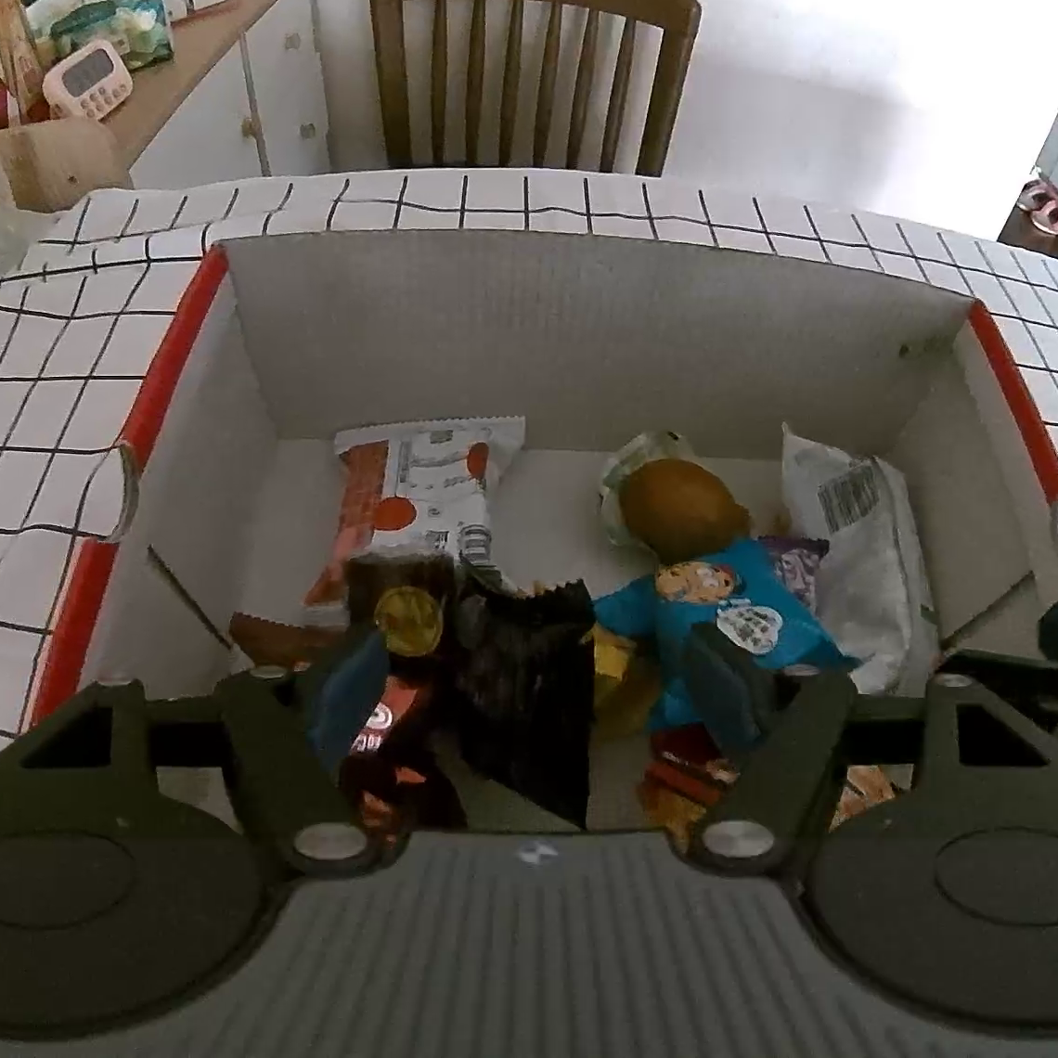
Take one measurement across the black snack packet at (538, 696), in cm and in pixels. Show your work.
Physical size: about 3.7 cm
Opposite edges: (454, 692), (593, 700)
Apparent size = sqrt((593 - 454)^2 + (700 - 692)^2) = 139 px
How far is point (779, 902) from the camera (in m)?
0.049
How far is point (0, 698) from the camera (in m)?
0.205
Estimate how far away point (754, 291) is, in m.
0.223
